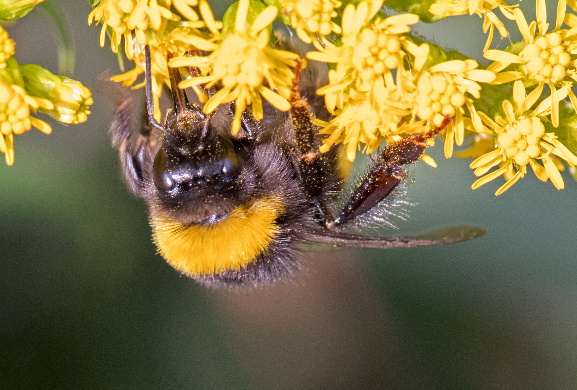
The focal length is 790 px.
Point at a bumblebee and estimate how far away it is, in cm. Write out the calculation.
Position in the image: (257, 187)
Opposite edges: (122, 164), (482, 230)
Size in the image = sqrt((482 - 122)^2 + (230 - 164)^2) = 366 px
Physical size ≈ 1.7 cm
Distance = focal length * physical size / size in the image = 790 * 1.7 / 366 = 3.7 cm
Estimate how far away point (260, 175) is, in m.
0.035
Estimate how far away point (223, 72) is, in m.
0.031
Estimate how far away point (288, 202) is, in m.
0.036
